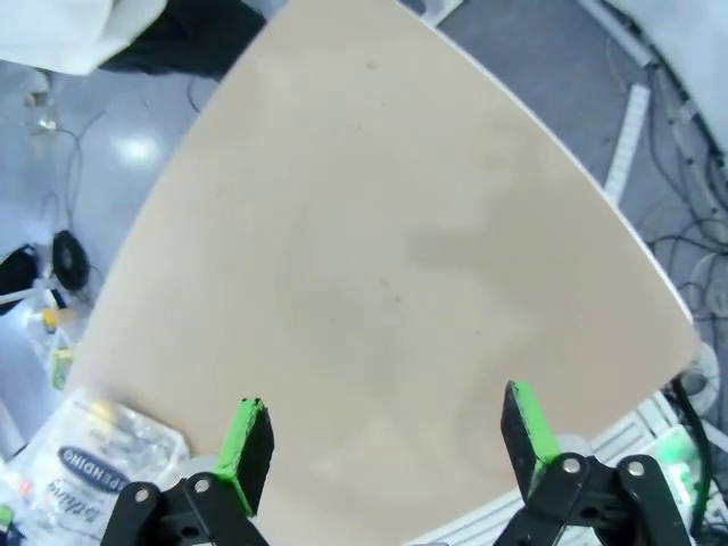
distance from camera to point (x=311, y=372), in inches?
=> 18.3 in
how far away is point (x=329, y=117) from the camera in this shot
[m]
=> 0.401 m
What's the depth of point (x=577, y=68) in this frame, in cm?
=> 120.4 cm
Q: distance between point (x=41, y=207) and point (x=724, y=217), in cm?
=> 354.9 cm
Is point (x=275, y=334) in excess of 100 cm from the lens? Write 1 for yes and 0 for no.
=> 0
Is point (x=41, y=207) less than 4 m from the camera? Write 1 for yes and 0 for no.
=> 1
